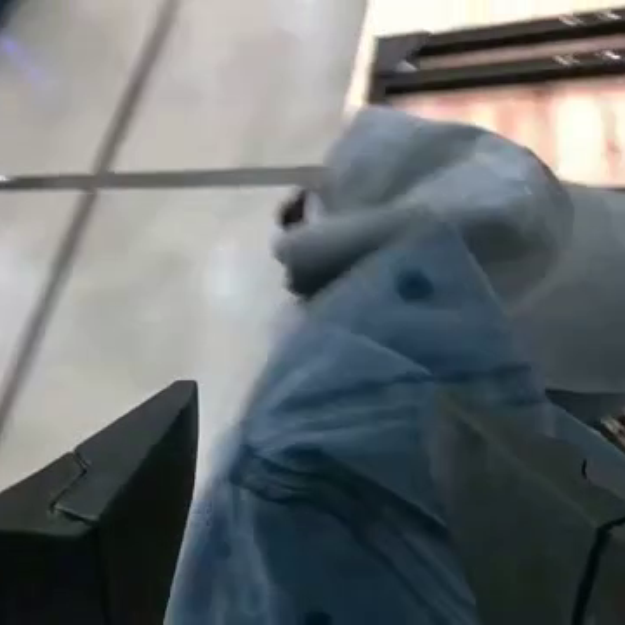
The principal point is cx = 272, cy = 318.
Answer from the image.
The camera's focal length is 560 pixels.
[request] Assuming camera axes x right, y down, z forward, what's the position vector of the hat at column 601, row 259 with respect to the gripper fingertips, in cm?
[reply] (13.5, -4.4, 13.6)
